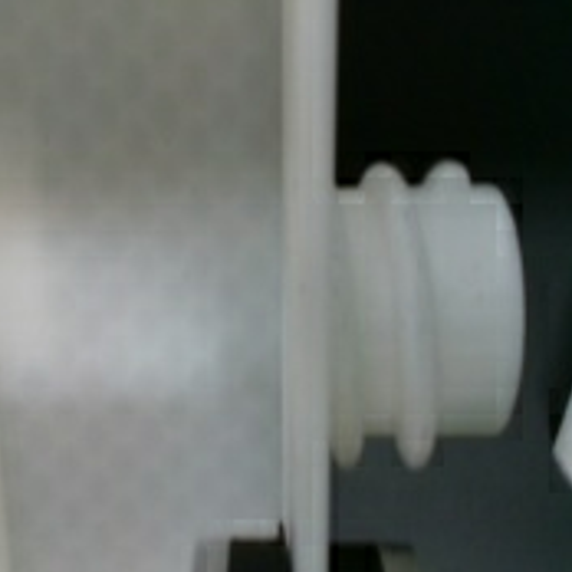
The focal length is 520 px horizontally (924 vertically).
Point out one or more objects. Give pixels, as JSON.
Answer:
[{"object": "ribbed white knob", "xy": [435, 304]}]

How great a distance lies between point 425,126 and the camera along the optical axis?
100 mm

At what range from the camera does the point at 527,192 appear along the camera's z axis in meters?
0.10

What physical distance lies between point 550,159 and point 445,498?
0.04 meters

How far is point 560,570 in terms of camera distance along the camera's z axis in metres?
0.12

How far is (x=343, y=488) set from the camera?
11.0 cm

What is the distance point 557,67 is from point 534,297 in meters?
0.03

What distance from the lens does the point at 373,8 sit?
0.10 metres

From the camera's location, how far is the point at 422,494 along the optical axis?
111 millimetres

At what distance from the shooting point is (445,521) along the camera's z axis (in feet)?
0.37

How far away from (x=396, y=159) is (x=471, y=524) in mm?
48

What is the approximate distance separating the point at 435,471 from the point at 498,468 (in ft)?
0.04

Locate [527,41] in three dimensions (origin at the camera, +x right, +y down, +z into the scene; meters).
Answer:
(0.044, -0.025, 0.098)

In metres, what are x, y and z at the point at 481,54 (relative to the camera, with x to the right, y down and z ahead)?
(0.036, -0.024, 0.098)

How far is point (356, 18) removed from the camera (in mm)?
96
